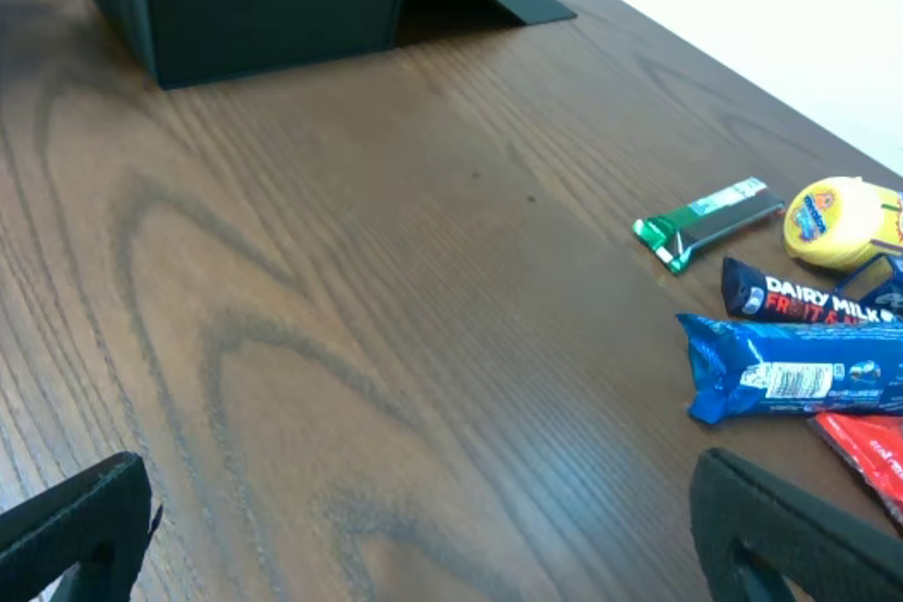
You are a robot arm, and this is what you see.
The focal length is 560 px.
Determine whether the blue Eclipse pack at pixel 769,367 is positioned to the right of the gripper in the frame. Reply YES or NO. YES
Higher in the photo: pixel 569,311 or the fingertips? pixel 569,311
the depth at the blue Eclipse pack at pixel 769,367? 24.8 centimetres
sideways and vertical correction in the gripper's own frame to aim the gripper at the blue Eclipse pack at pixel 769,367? 16.0 centimetres right / 6.3 centimetres down
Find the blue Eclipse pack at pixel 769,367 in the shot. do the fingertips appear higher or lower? lower
